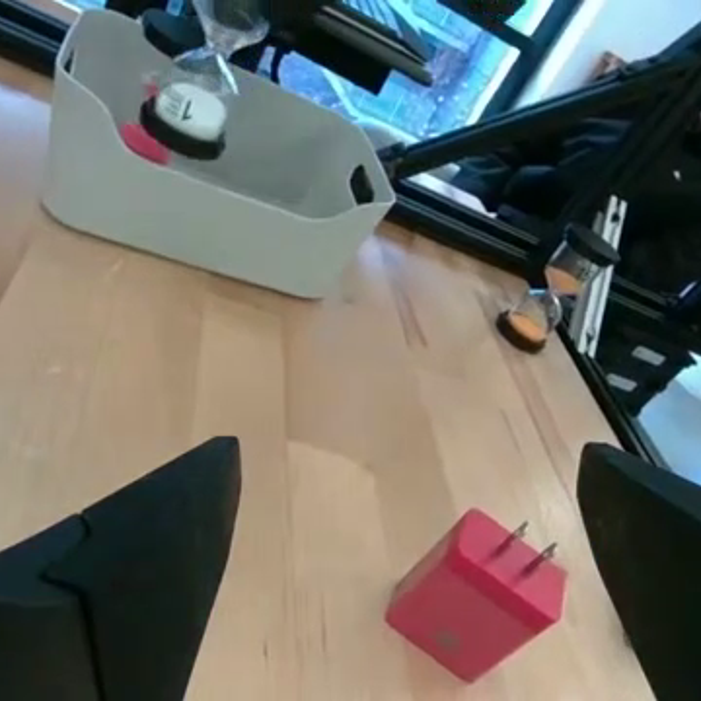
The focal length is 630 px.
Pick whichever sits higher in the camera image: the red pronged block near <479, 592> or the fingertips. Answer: the fingertips
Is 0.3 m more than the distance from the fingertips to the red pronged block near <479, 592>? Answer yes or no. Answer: yes
